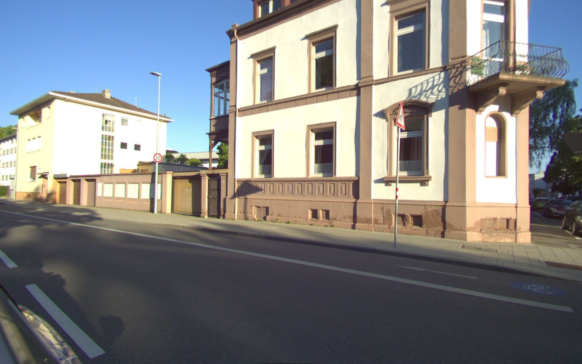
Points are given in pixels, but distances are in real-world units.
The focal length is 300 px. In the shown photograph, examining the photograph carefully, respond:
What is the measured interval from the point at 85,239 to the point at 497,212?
1256 cm

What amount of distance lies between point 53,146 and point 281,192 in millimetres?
28449

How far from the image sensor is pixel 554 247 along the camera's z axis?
869cm

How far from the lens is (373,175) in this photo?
11.1 metres

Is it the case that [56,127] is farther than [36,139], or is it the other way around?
[36,139]

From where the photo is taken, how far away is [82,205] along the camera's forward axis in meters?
26.2

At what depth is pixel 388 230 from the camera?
34.7ft

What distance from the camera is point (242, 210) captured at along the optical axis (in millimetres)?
14797

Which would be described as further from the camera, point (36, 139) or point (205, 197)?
point (36, 139)

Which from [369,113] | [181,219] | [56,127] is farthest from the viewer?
[56,127]

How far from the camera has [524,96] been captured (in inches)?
363

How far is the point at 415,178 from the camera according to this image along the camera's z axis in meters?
10.1

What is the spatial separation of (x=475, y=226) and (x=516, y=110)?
3863 millimetres

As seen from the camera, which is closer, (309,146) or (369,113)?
(369,113)

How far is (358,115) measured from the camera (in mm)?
11561

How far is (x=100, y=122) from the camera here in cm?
3354

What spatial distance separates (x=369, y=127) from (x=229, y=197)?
7.76 m

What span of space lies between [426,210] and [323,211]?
153 inches

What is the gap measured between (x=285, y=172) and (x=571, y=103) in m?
28.4

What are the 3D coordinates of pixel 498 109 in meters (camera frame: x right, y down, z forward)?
(6.76, -2.20, 9.66)

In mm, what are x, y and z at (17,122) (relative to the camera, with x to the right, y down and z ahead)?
(-33482, -7104, 37607)

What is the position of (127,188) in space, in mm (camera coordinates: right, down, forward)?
(-11377, 510, 21583)

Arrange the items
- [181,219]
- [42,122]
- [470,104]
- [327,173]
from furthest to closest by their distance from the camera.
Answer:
[42,122] > [181,219] > [327,173] > [470,104]
